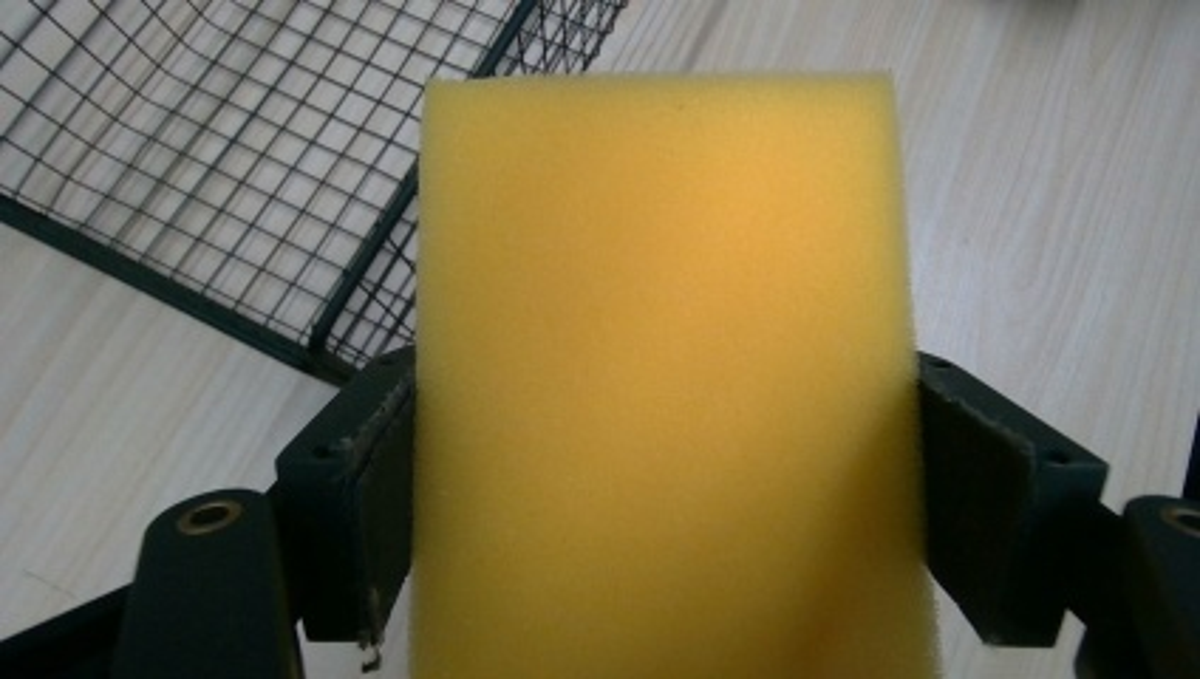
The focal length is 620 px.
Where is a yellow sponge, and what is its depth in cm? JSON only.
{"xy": [669, 502], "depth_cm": 8.0}
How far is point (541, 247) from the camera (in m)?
0.082
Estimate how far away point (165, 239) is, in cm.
21.9
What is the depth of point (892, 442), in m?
0.082
